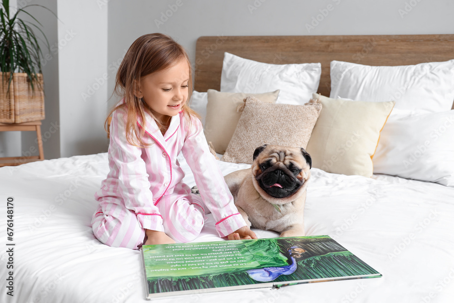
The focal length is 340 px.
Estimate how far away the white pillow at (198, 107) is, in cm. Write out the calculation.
Edges: (206, 92), (203, 125)
Physical span ≈ 21.7 cm
Span in the image = √((206 - 203)² + (125 - 92)²) = 33 px
Depth = focal length · physical span / span in the image = 340 · 21.7 / 33 = 223.6 cm
